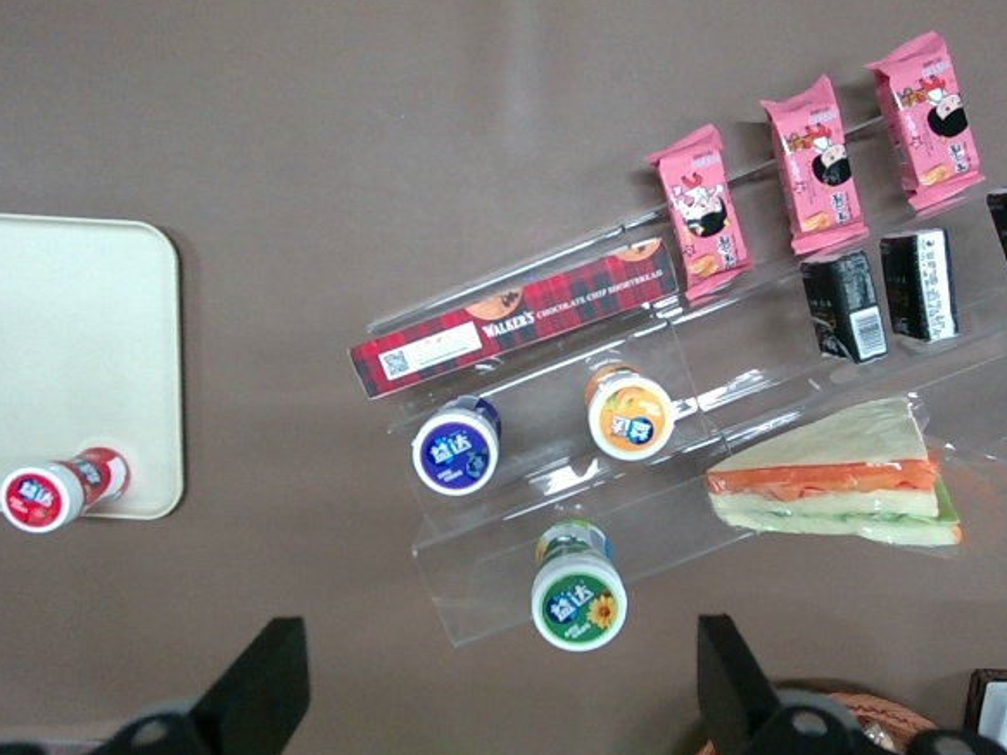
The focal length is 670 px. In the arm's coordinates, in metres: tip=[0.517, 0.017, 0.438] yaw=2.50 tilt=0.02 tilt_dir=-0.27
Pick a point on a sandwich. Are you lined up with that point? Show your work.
Sandwich: at (855, 470)
Spot straight below the gripper: (550, 387)
Offset right in the picture ≈ 0.177 m
Offset up in the picture ≈ -0.024 m
Picture right, in the arm's axes = (cos(yaw), sin(yaw)) = (cos(2.50), sin(2.50)) = (-0.801, 0.598)
Picture up, in the arm's axes = (-sin(yaw), cos(yaw)) = (-0.598, -0.801)
Move = offset right · picture right + offset up · picture up = 0.177 · (-0.801, 0.598) + (-0.024) · (-0.598, -0.801) = (-0.127, 0.125) m
Target = tip + move = (0.517, 0.017) + (-0.127, 0.125) = (0.390, 0.142) m
Distance to move = √((-0.127)² + 0.125²) = 0.178 m
Lined up (within 0.02 m)? 0.178 ≥ 0.02, so no
